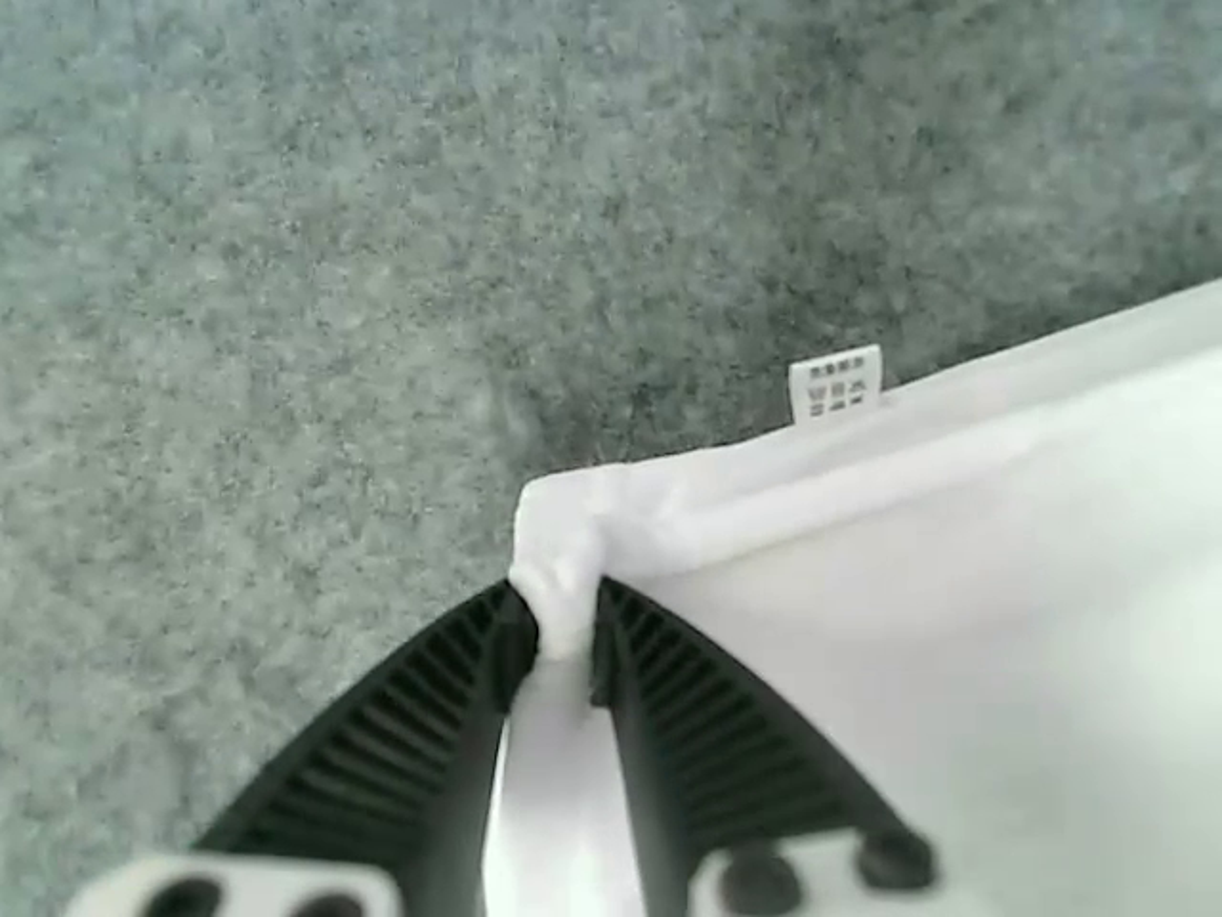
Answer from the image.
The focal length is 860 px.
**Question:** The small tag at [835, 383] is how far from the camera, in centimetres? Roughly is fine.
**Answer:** 15cm

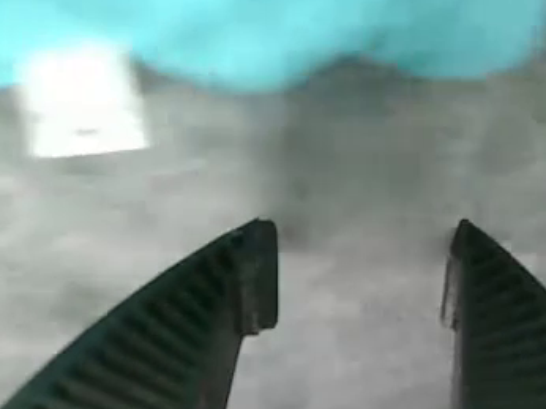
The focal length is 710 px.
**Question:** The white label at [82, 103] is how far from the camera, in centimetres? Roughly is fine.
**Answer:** 11cm

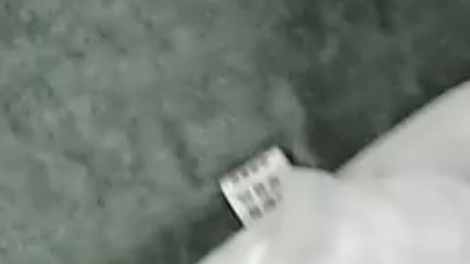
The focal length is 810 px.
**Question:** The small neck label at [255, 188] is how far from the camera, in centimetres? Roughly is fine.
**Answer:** 16cm

